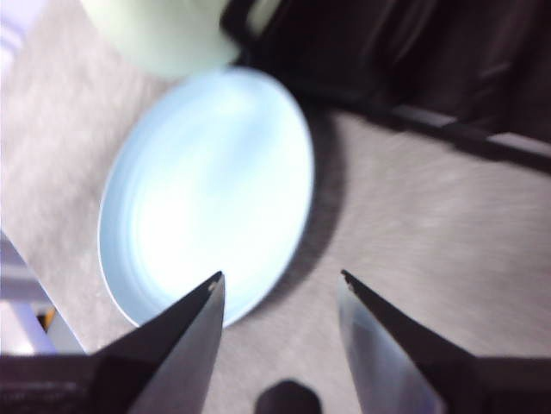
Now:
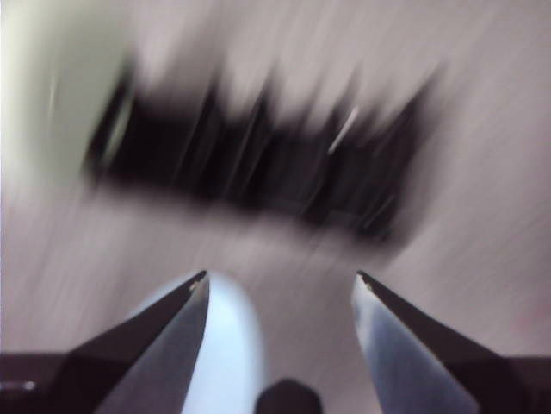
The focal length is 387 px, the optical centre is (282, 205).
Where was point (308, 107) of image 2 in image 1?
out of view
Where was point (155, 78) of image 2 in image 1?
out of view
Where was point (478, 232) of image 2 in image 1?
out of view
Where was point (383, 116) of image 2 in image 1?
out of view
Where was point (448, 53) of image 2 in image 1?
out of view
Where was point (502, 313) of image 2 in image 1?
out of view
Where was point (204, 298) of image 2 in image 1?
on the gripper
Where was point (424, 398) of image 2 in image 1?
on the gripper
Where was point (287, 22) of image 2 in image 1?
out of view
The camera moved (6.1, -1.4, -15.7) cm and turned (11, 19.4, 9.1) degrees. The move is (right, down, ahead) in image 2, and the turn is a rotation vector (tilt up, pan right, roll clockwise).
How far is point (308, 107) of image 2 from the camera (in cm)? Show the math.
Same point in image 1: out of view, so can't triangulate
Depth by eye ≈ 42.9 cm
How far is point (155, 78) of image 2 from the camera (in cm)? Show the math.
Same point in image 1: out of view, so can't triangulate
Depth by eye ≈ 51.2 cm
